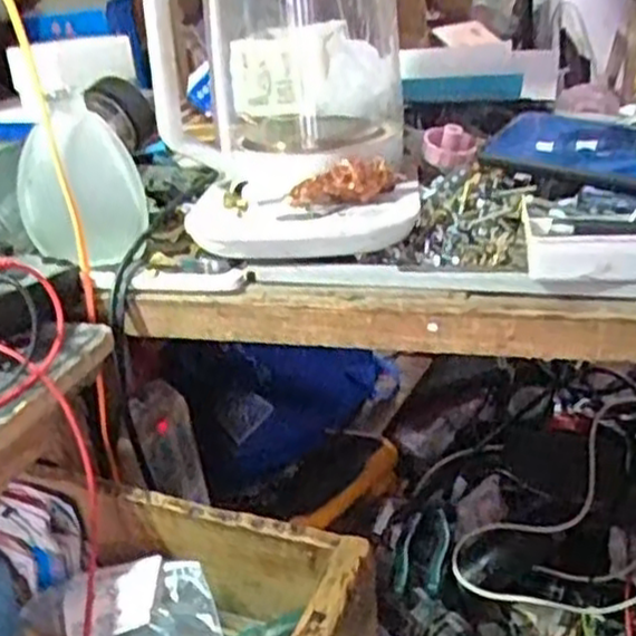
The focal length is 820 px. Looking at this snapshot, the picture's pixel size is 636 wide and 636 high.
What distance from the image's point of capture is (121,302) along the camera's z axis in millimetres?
586

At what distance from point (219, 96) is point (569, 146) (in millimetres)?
259

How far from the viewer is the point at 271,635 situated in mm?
487

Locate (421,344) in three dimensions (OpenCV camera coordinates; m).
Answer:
(0.066, 0.017, 0.529)

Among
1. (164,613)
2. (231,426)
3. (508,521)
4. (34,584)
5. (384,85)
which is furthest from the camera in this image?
(231,426)

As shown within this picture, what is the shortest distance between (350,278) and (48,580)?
28.5 centimetres

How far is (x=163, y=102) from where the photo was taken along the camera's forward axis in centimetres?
59.7

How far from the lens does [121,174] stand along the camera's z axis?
0.589m

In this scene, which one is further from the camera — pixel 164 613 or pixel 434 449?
pixel 434 449

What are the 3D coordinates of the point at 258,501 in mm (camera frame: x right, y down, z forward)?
(-65, 198, 878)

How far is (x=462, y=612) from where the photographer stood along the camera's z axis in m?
0.734

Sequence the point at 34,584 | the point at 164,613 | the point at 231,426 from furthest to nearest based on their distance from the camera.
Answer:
the point at 231,426, the point at 34,584, the point at 164,613

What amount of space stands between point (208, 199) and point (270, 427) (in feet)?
1.100

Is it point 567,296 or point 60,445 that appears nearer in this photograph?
point 567,296

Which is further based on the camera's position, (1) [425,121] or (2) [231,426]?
(2) [231,426]

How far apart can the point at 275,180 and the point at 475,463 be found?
38.3 centimetres

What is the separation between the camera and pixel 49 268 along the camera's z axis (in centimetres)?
57.6

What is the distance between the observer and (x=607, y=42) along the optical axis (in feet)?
8.234

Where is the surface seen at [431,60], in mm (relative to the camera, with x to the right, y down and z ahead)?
(106, -242, 779)

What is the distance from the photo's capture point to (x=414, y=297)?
20.75 inches

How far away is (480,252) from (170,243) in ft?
0.820

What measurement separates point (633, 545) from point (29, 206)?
600 mm

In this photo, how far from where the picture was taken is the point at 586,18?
238.6 cm
